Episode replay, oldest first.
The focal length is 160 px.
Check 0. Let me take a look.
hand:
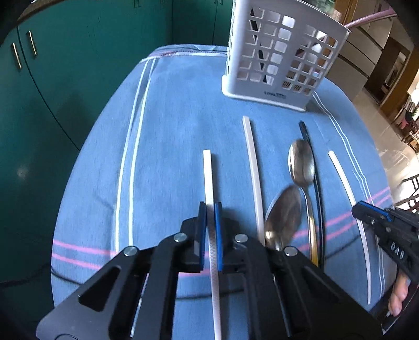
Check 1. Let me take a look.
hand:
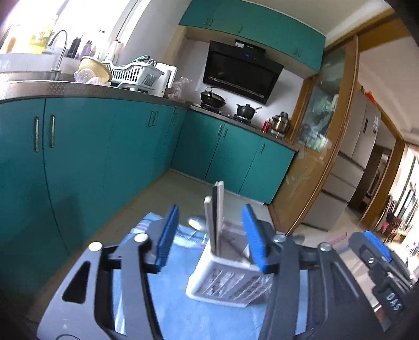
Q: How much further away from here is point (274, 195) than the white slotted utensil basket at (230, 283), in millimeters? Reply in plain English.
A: About 1626 mm further away.
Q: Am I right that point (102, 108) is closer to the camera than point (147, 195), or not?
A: Yep.
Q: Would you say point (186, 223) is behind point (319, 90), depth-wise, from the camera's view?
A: Nope.
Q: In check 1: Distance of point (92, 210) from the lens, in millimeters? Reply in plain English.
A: It's about 623 mm away.
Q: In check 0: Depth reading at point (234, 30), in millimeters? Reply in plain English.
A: I'd say 128 mm.
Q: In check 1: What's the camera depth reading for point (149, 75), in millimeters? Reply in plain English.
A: 809 mm, roughly.
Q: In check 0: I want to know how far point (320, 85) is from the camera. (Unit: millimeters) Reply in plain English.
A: 278 mm.
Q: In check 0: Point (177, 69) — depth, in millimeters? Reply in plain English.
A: Somewhere near 236 mm.
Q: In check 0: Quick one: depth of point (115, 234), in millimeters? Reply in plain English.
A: Roughly 109 mm.
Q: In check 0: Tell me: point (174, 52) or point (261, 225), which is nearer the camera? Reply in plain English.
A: The closer one is point (261, 225).
